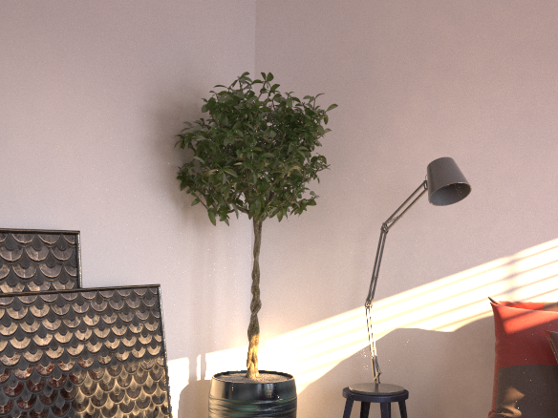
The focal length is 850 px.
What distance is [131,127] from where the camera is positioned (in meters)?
3.95

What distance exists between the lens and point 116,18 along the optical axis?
3874 millimetres

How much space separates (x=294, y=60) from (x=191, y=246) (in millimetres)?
1210

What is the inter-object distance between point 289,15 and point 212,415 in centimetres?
221

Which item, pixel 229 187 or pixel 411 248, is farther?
pixel 411 248

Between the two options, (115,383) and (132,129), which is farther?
(132,129)

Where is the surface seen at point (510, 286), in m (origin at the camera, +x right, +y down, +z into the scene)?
(1.15, 0.38, 4.13)

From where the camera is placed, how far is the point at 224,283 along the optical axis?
4.61m

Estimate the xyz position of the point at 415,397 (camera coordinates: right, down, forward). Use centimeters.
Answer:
(71, 99, 434)

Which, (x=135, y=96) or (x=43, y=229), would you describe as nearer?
(x=43, y=229)

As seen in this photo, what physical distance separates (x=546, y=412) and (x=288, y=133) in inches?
68.8

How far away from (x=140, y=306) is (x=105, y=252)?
0.95 ft

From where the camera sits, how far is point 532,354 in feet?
11.1

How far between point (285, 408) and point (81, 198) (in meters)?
1.36

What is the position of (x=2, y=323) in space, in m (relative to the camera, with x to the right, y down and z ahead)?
(-0.97, 0.41, 3.05)

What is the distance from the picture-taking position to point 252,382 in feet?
13.4

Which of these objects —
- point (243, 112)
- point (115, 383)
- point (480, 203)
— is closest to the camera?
point (115, 383)

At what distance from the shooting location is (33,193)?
343cm

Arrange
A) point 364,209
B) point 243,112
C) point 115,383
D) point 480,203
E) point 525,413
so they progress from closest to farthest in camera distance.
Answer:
point 525,413, point 115,383, point 243,112, point 480,203, point 364,209

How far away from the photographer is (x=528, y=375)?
3.35 m

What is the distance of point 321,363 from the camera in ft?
15.1

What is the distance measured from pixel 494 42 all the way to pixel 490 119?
0.38 metres

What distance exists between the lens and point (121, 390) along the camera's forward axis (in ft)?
11.6
